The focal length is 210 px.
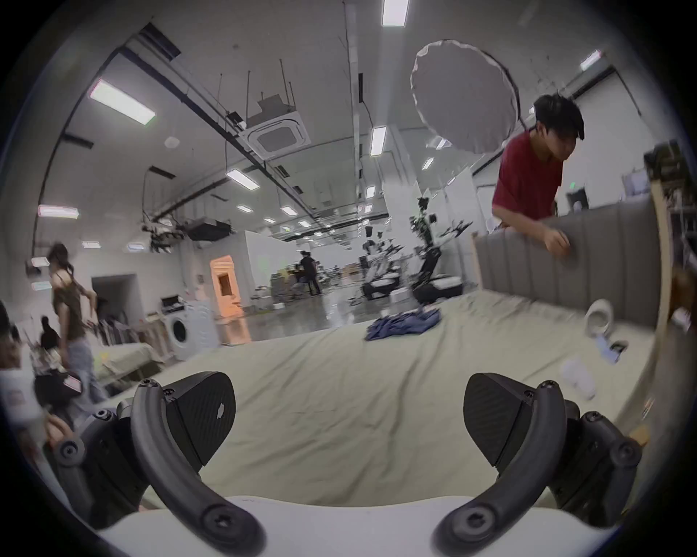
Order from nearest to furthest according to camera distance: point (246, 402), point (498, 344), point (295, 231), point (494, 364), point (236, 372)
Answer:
point (494, 364) → point (498, 344) → point (246, 402) → point (236, 372) → point (295, 231)

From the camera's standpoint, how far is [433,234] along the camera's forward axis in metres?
2.581

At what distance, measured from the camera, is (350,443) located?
0.324 m

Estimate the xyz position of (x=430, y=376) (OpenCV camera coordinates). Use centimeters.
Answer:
(21.8, 26.0, 47.9)

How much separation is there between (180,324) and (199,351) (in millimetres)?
487

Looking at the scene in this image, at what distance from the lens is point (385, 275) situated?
4.810m

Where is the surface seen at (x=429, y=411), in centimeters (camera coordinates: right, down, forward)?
(17.2, 27.8, 35.5)

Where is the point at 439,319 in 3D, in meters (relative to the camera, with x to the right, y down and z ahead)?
(0.413, 0.184, 0.871)

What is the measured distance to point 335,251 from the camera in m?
8.290

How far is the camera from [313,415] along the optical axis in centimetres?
44.8

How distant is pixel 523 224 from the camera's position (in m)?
0.657

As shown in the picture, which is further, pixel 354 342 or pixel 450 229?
pixel 450 229

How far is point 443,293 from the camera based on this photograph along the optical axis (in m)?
2.527

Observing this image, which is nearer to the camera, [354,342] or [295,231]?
[354,342]

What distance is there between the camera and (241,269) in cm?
715.0

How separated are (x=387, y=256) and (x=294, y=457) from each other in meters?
4.191

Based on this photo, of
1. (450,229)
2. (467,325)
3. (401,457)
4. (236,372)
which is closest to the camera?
(401,457)

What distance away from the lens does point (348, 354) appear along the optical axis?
2.685 feet

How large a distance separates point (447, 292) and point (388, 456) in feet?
8.454

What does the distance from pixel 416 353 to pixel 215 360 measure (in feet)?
4.273

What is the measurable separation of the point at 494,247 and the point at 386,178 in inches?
239.09

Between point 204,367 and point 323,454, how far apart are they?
1.173m

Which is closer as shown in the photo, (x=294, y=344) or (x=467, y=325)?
(x=467, y=325)
